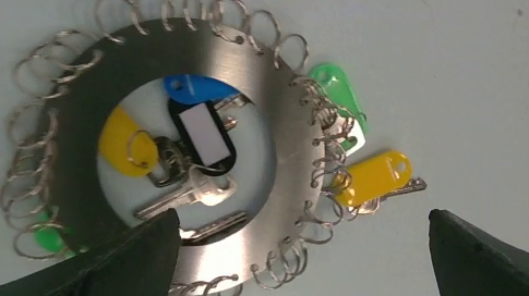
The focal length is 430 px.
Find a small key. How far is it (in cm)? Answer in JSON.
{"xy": [200, 188], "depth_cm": 22.2}
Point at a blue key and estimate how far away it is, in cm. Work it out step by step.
Location: (190, 90)
Endpoints: (165, 87), (237, 94)
Size in the image = √((237 − 165)² + (94 − 87)²) = 72 px
Real size ≈ 3.5 cm
Depth = focal length × real size / size in the image = 430 × 3.5 / 72 = 20.9 cm
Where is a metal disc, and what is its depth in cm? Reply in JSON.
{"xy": [158, 53], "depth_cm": 20.5}
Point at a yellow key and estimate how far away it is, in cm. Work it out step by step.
Location: (386, 172)
Endpoints: (343, 190), (410, 162)
Size in the image = √((410 − 343)² + (190 − 162)²) = 73 px
Real size ≈ 4.5 cm
Depth = focal length × real size / size in the image = 430 × 4.5 / 73 = 26.5 cm
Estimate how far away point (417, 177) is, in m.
0.263
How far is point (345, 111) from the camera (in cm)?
24.1
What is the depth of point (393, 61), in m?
0.248
